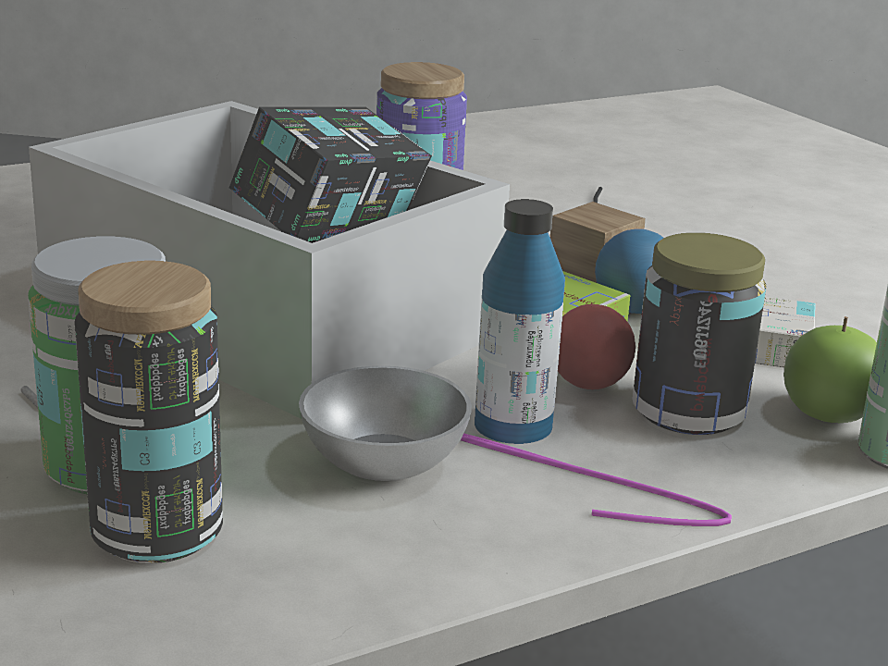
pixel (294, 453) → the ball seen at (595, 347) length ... 22 centimeters.
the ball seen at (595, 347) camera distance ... 93 centimeters.
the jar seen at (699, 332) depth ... 88 centimeters.
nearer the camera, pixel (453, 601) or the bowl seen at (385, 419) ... Pixel (453, 601).
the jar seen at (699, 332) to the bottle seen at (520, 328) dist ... 12 centimeters.
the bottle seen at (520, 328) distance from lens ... 86 centimeters.
